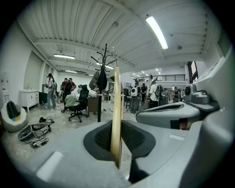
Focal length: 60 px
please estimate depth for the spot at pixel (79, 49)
About 6.6 ft

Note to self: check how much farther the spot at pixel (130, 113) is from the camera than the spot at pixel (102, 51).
About 1.9 ft

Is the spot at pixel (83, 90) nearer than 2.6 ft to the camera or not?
No

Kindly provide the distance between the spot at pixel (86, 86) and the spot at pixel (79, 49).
About 6.8 ft

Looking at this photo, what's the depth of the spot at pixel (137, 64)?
About 11.1 ft

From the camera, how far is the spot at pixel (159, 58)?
About 7.1 ft

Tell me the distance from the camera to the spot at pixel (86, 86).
About 6.2 ft

